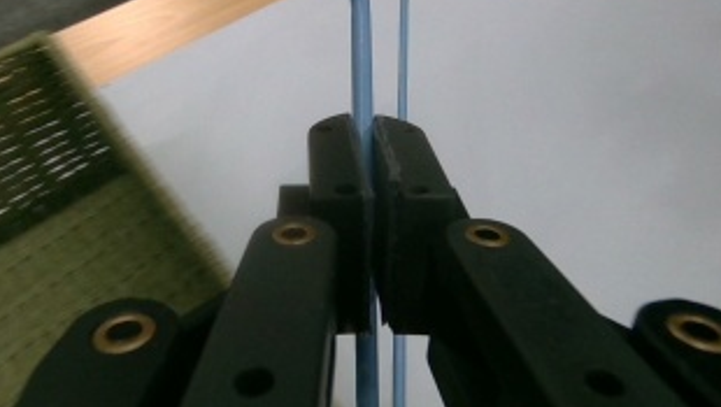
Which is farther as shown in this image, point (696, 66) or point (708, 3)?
point (708, 3)

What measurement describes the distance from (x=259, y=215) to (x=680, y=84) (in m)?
0.372

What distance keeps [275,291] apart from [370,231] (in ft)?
0.090

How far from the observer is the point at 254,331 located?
0.060m

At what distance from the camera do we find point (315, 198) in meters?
0.088

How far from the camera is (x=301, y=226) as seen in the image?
8.2cm

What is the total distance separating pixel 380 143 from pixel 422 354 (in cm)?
22.8

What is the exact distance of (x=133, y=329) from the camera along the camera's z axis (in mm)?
65

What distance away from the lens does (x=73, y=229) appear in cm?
31.7

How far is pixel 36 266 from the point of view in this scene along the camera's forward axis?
0.303 m

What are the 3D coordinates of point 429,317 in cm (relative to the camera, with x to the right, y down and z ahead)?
(1.2, 2.0, 9.0)

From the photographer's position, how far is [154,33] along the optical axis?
0.437m

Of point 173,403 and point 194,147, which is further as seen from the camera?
point 194,147

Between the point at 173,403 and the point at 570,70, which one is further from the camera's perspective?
the point at 570,70

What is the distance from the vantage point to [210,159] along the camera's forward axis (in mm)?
360

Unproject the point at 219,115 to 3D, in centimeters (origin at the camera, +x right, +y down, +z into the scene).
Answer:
(-10.8, -6.7, 38.0)

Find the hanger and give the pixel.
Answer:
(361, 43)

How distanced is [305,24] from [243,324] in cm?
41.2
